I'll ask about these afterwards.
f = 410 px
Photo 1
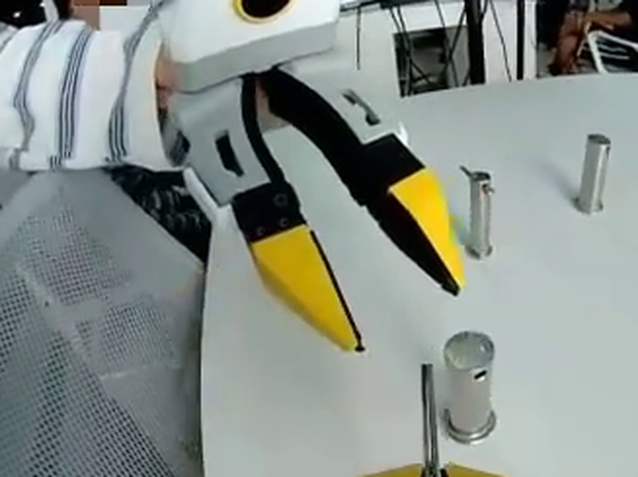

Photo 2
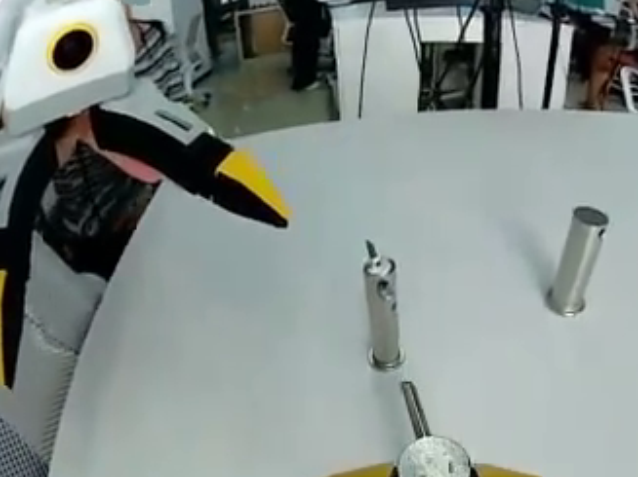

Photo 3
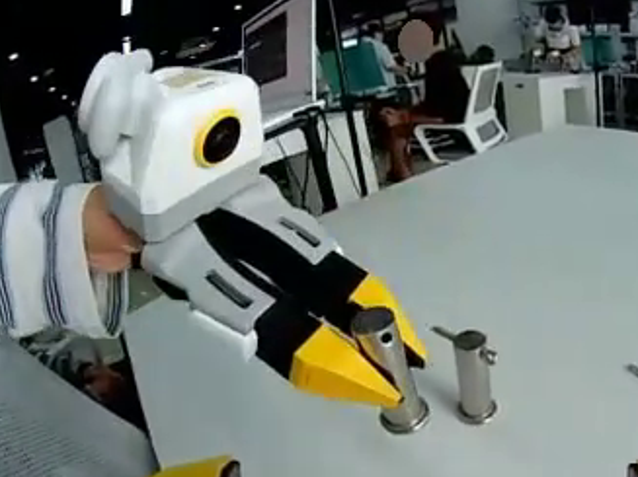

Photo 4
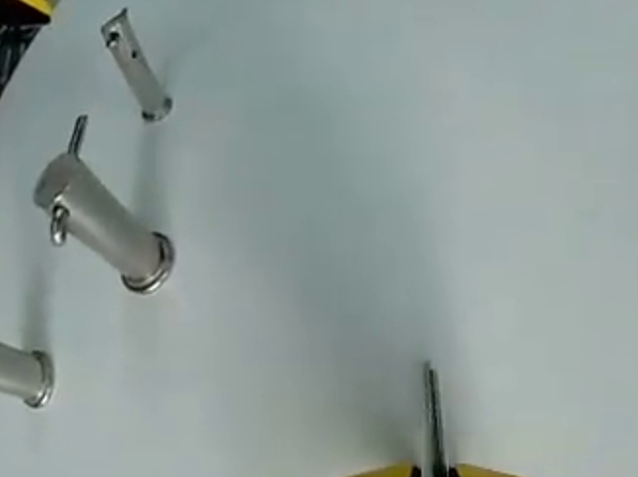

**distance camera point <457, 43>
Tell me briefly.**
In camera coordinates, point <457, 43> has a depth of 20.8 centimetres.

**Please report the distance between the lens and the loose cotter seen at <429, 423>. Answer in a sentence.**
The loose cotter seen at <429, 423> lies at roughly 11.9 centimetres from the camera.

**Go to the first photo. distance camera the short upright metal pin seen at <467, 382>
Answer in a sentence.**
The estimated depth of the short upright metal pin seen at <467, 382> from the camera is 14.3 centimetres.

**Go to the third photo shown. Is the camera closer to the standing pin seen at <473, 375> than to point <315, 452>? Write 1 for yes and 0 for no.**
1

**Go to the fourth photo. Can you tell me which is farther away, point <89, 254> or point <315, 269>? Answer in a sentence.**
Out of point <89, 254> and point <315, 269>, the one further from the camera is point <89, 254>.

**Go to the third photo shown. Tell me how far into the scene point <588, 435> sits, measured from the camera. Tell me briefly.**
The camera sees point <588, 435> at a depth of 19.1 centimetres.

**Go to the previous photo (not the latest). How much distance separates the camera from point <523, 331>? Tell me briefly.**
The distance between the lens and point <523, 331> is 30.0 centimetres.

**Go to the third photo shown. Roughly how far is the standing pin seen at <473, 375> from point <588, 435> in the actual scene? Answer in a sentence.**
The real-world distance between the standing pin seen at <473, 375> and point <588, 435> is approximately 8.6 centimetres.

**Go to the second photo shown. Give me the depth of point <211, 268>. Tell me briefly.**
The distance from the camera to point <211, 268> is 29.9 centimetres.

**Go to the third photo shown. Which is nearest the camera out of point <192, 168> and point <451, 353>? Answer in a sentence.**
Between point <451, 353> and point <192, 168>, the nearer to the camera turns out to be point <192, 168>.

